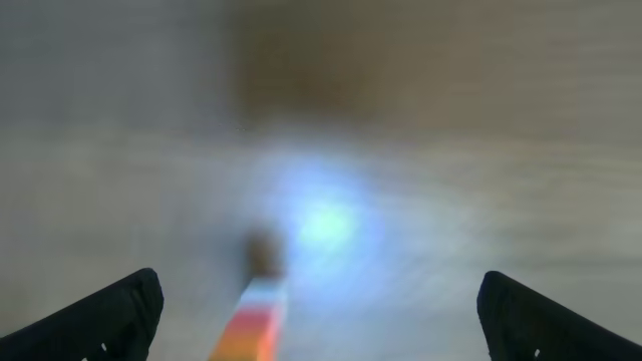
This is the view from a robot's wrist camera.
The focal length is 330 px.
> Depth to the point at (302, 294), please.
245 mm.
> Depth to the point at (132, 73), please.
220 mm.
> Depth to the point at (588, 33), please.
206 mm.
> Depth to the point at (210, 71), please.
218 mm.
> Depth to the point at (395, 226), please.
232 mm.
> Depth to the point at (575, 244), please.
235 mm.
